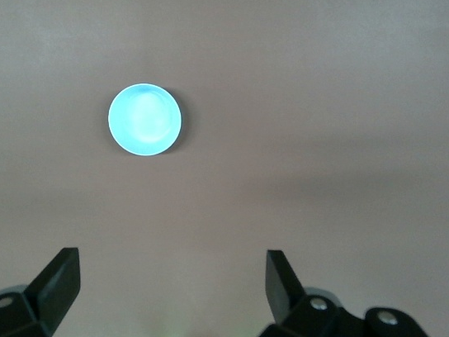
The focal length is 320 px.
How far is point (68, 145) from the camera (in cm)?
58.0
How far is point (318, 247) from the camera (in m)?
0.61
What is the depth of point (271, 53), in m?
0.54
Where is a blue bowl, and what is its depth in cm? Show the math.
Position in the image: (144, 112)
Edges: (119, 93), (170, 145)
Size in pixels = sqrt((170 - 119)^2 + (145 - 93)^2) = 73 px
Real size: about 12.1 cm
Depth = focal length * real size / size in pixels = 320 * 12.1 / 73 = 53.0 cm
